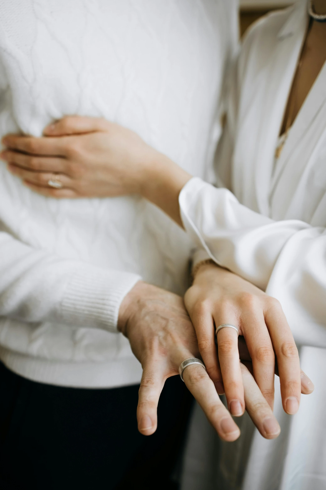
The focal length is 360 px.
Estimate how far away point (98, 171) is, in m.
0.29
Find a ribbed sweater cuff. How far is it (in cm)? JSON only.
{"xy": [95, 298], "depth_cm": 26.5}
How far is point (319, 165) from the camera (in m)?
0.29
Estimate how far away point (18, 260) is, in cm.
27.0
